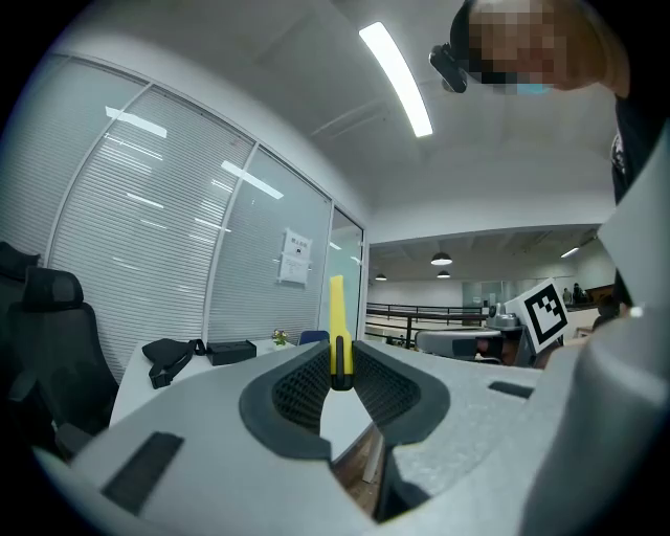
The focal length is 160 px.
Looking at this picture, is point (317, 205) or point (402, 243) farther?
point (402, 243)

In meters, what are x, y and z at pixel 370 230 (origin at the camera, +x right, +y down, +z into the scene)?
(0.588, -0.614, 2.706)

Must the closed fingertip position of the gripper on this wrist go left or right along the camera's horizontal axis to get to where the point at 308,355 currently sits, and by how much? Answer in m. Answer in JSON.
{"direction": "left", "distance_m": 0.024}

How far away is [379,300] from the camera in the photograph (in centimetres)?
529.0

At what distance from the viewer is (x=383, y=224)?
2.58 meters

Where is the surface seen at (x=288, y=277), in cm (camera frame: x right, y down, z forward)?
(-42.3, 10.8, 134.8)

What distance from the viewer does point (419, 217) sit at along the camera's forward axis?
88.02 inches

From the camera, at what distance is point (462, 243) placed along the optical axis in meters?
4.20

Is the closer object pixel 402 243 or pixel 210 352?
pixel 210 352

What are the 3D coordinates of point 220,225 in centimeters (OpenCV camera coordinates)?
(-78.4, -27.1, 90.8)

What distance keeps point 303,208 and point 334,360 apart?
1595mm

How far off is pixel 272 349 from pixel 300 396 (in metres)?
1.08

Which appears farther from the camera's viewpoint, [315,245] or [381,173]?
[381,173]

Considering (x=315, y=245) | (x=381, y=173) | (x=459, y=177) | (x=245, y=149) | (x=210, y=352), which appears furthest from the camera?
(x=381, y=173)

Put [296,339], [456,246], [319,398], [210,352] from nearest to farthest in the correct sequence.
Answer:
[319,398] < [210,352] < [296,339] < [456,246]

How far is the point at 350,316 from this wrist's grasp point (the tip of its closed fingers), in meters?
2.20

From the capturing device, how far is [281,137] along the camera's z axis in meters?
1.28

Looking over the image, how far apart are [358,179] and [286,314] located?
2.39 metres

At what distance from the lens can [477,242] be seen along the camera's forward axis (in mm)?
4121

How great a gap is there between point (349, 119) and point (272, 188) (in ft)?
4.56

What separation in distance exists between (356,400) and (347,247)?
189.0 centimetres

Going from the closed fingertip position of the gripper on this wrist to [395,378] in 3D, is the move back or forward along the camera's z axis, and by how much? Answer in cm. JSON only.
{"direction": "back", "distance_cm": 4.7}

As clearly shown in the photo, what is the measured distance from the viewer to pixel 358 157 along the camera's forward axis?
2338 mm

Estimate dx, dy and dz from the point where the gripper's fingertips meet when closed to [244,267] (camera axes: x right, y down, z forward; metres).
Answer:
(-0.676, -0.040, 0.940)

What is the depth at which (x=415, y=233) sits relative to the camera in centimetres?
222.8

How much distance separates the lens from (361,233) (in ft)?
8.50

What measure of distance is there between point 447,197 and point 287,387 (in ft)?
9.21
